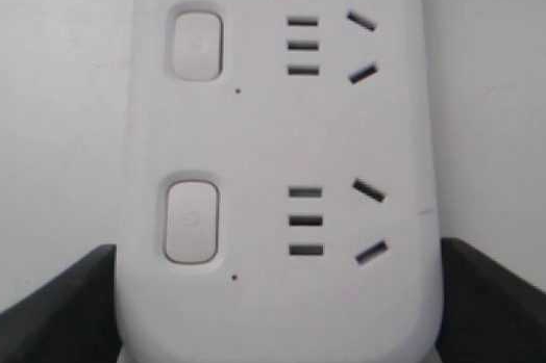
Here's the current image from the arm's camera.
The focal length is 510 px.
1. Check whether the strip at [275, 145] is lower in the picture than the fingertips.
no
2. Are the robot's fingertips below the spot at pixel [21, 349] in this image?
no
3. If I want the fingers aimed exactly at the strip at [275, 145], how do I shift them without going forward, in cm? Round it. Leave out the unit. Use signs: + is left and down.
(+0, -4)
